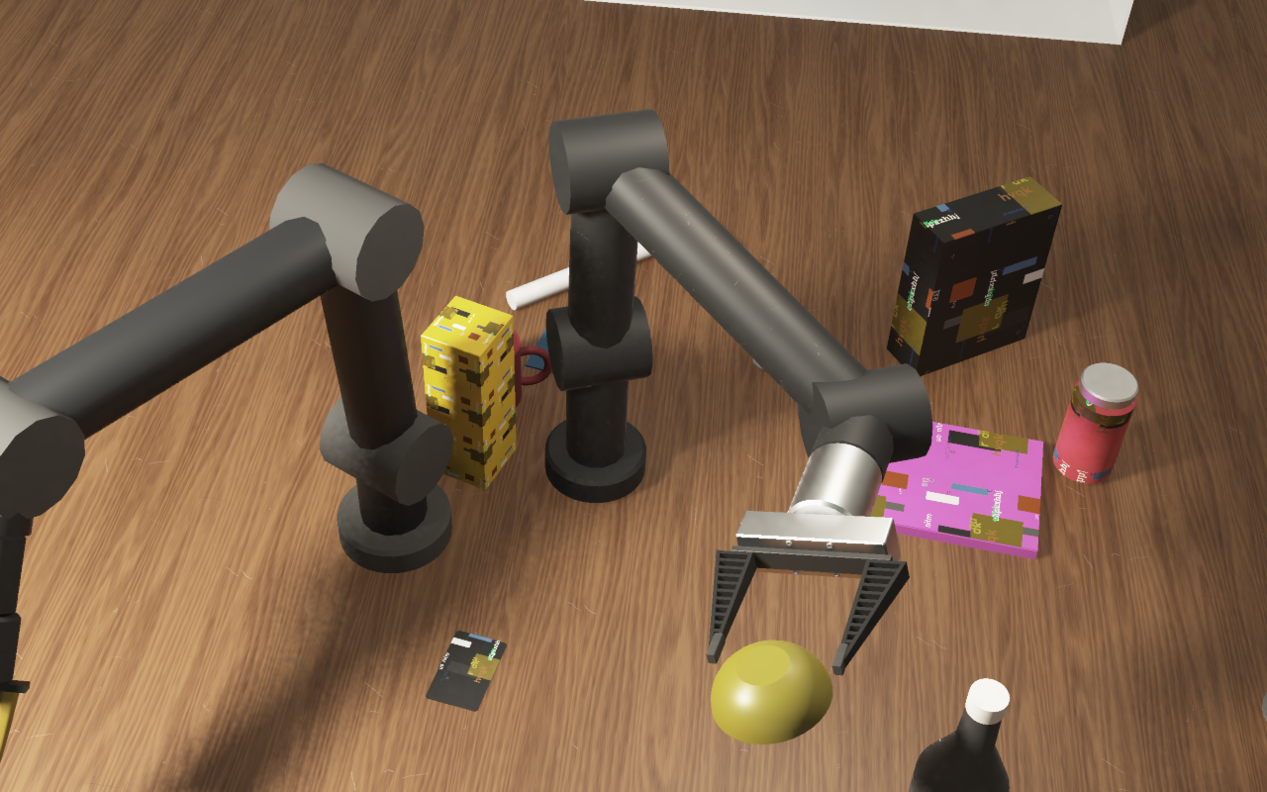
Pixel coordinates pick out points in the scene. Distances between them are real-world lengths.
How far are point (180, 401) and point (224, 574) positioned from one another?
0.889ft

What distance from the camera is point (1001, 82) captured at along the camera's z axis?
2355 mm

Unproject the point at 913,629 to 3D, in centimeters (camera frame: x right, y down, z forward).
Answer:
(28.6, 23.9, 161.4)

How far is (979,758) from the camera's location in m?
1.226

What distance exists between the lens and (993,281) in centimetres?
183.1

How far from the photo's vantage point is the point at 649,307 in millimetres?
1960

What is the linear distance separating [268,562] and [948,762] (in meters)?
0.758

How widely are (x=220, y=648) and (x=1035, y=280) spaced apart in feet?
3.333

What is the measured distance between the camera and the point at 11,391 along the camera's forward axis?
1230 mm

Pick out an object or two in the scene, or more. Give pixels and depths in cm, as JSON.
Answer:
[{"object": "jar", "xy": [1096, 423], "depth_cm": 169.9}, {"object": "card", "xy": [466, 670], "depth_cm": 155.7}]

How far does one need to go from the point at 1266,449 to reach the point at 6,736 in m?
1.368

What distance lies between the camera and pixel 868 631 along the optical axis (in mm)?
1189

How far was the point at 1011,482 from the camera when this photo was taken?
1748mm

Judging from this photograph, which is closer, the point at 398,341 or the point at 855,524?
the point at 855,524

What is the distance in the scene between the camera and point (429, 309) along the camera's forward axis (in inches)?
76.47

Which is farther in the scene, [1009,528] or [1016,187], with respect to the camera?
[1016,187]

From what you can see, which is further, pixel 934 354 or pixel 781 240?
pixel 781 240

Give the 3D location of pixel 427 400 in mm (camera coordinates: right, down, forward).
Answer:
(-219, 5, 1674)
